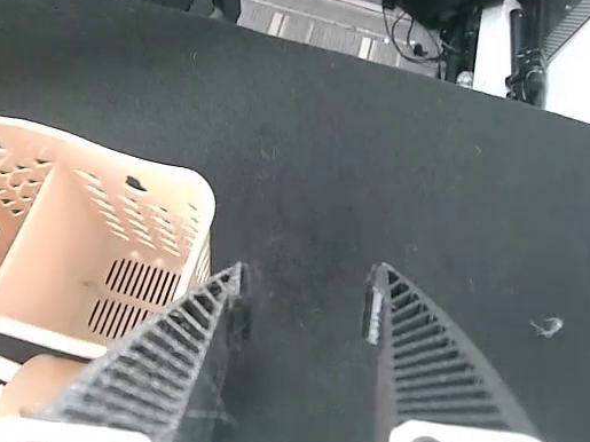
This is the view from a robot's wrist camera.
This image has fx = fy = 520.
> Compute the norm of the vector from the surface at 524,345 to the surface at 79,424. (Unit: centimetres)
33.1
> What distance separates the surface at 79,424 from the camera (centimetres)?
8.3
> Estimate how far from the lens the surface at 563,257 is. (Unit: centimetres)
37.4
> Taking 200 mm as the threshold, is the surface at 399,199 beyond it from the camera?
Yes.
